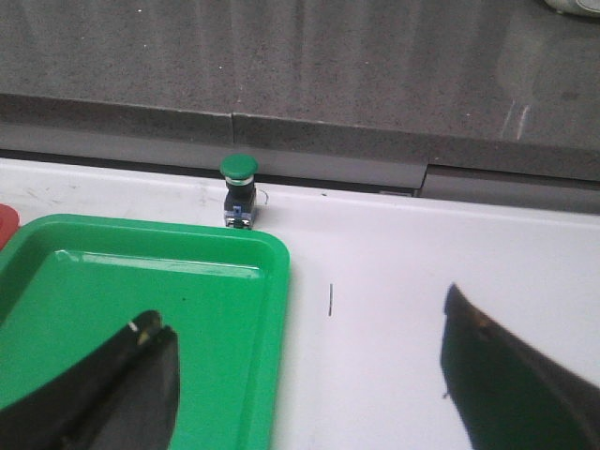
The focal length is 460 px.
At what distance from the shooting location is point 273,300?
0.40 meters

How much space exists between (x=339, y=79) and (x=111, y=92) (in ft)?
0.89

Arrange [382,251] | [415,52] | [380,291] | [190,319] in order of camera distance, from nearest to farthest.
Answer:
[190,319]
[380,291]
[382,251]
[415,52]

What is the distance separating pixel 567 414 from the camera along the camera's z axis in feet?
0.22

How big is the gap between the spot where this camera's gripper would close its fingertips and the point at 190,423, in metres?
0.27

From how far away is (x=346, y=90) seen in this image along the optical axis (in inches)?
21.99

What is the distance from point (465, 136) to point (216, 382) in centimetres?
35.0

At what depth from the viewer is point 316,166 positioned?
552mm

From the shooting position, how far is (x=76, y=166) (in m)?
0.57

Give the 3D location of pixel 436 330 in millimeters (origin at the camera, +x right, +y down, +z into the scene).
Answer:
(127, 106, 422)

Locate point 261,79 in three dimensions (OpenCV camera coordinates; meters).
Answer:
(-0.044, -0.165, 0.567)

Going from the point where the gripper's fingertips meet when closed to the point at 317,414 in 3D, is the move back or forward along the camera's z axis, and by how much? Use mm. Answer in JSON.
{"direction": "forward", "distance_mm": 241}

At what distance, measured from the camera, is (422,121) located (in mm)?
513

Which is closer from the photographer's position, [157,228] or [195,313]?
[195,313]

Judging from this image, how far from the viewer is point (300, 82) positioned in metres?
0.57

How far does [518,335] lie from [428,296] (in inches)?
3.30

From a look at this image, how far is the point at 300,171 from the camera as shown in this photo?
561 millimetres

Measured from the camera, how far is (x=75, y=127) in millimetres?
535

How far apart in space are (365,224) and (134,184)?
0.28 m

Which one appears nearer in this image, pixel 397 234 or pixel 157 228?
pixel 157 228

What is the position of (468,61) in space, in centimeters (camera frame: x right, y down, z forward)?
(23.6, -21.0, 64.1)

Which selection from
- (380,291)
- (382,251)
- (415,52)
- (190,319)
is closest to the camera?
(190,319)

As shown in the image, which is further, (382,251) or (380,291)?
(382,251)

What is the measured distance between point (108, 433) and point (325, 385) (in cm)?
31.6

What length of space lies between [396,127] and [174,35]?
352 millimetres

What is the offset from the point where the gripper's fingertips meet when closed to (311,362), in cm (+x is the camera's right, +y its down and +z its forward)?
(0.9, 9.3, 27.4)

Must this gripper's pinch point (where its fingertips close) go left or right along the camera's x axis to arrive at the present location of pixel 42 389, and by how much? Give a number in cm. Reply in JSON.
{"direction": "left", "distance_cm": 4.6}
